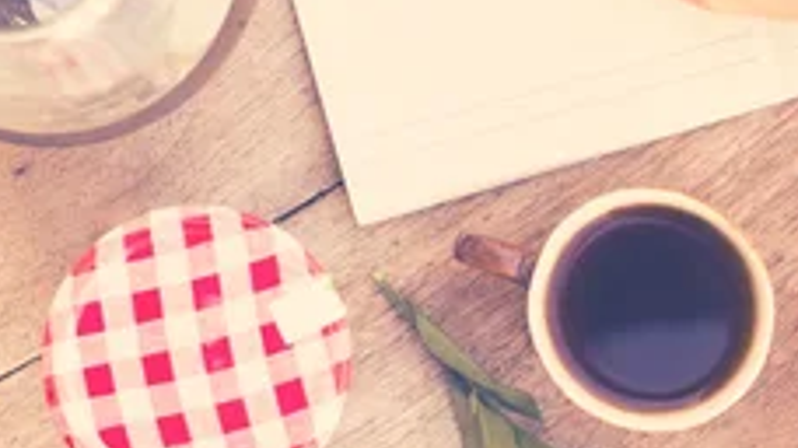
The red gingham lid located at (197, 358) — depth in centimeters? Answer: 76.8
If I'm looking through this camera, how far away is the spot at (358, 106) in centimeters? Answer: 82.1
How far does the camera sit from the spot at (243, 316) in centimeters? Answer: 77.1
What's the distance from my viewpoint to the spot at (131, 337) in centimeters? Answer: 76.8
